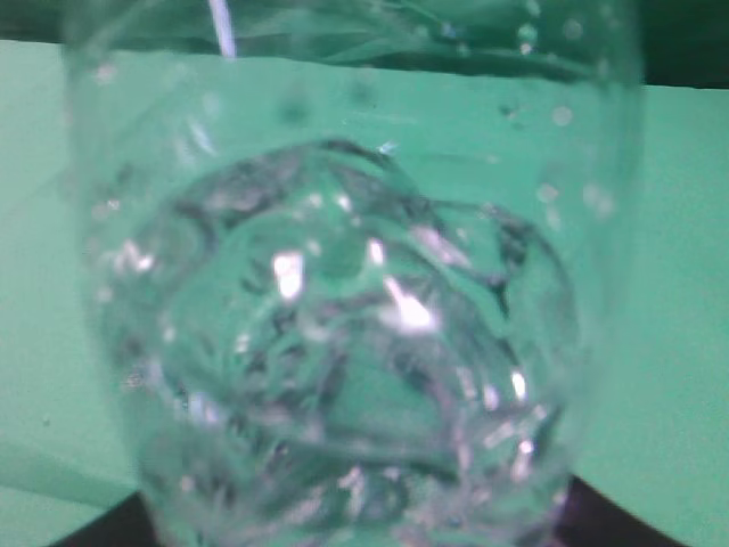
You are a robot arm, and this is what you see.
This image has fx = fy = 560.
> Tell me if the spot at x=15, y=113 is beyond 23in from the camera.
No.
> Tell me if the spot at x=668, y=446 is beyond 4.2in from the camera.
Yes.
> Tell me if the spot at x=41, y=386 is beyond 6in from the camera.
Yes.
> Tell me if the spot at x=696, y=65 is beyond 30in from the camera.
No.
> Tell me if the spot at x=79, y=442 is beyond 3in from the camera.
Yes.
> Tell me if the spot at x=32, y=150 is beyond 28in from the camera.
No.
